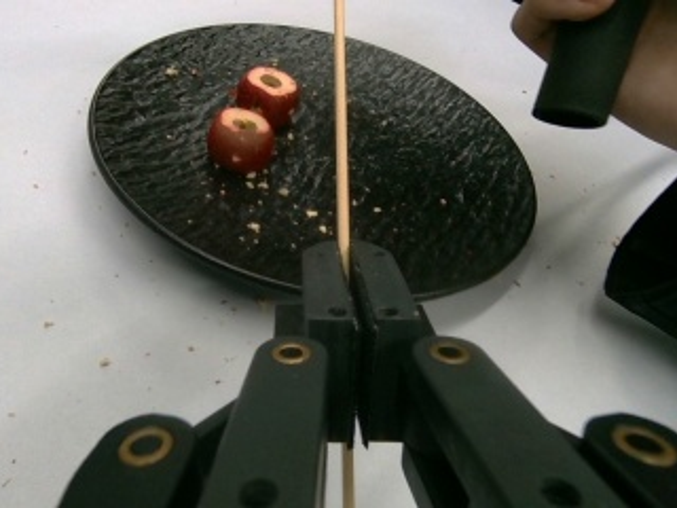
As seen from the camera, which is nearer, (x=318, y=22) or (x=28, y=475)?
(x=28, y=475)

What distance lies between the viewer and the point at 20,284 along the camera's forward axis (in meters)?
0.148

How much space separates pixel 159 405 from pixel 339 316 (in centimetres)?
8.4

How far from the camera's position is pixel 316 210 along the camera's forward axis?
196mm

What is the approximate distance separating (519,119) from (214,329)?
0.264 m

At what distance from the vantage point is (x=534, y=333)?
194mm

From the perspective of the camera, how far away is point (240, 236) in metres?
0.167

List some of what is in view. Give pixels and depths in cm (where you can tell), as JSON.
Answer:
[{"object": "black plate", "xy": [441, 178], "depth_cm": 23.4}, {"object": "wooden skewer", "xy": [339, 138]}]

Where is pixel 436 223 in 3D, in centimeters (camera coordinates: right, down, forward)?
(4.3, -1.4, 20.7)

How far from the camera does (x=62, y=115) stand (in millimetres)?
211

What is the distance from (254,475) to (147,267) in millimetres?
135

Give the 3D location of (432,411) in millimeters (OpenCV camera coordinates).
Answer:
(13, 22, 65)

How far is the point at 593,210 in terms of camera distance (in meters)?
0.269

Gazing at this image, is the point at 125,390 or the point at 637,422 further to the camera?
the point at 125,390

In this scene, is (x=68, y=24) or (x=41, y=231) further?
(x=68, y=24)

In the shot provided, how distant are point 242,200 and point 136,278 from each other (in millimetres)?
52

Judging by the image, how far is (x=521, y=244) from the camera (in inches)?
7.68

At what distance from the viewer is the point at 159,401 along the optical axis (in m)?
0.136
